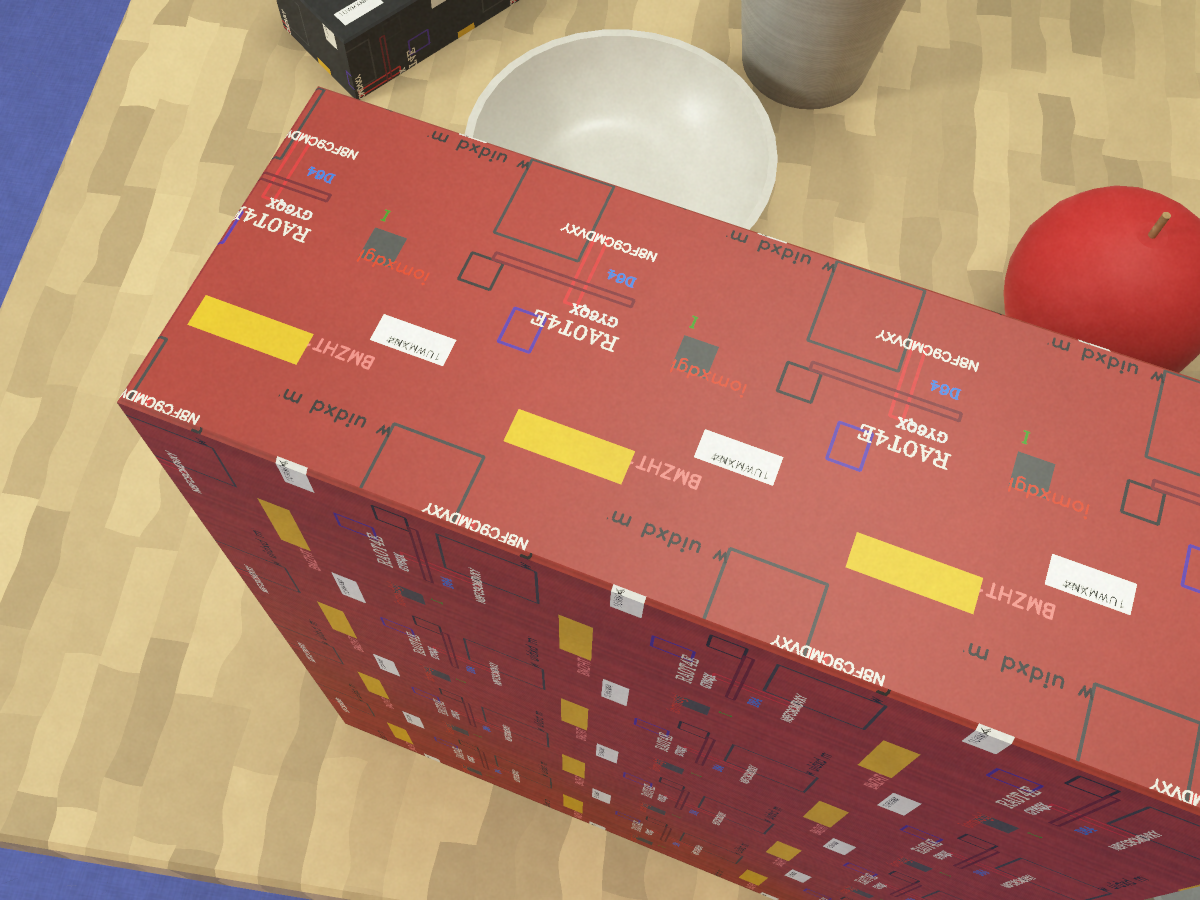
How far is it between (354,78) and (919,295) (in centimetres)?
32.1

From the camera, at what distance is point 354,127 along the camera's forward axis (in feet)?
0.670

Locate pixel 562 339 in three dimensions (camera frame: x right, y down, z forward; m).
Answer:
(-0.006, -0.017, 0.188)

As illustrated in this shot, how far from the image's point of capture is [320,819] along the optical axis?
0.358 m

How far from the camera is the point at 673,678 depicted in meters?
0.197

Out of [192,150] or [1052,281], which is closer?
[1052,281]

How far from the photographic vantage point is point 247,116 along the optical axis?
46.6 cm

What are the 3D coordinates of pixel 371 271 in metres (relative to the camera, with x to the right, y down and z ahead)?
(-0.035, -0.028, 0.192)

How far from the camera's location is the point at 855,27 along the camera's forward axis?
42.7cm

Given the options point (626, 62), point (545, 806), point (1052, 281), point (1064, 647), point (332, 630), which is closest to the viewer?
point (1064, 647)

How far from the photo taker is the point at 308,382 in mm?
184

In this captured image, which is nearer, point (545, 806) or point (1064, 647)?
point (1064, 647)

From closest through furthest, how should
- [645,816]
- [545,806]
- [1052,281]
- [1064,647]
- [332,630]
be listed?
[1064,647] < [332,630] < [645,816] < [545,806] < [1052,281]

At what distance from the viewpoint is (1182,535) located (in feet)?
0.579

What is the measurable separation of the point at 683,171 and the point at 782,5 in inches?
2.61

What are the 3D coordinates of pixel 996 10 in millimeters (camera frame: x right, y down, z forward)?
(158, -176, 497)

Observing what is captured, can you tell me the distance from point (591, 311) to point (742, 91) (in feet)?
0.911

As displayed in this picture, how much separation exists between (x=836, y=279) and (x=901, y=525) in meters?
0.042

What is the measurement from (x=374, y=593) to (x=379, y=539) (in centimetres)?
3.3

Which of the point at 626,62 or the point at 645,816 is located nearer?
the point at 645,816

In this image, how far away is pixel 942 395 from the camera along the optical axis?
0.185 metres

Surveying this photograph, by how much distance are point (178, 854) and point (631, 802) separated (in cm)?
13.9

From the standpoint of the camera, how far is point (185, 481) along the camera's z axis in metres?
0.206
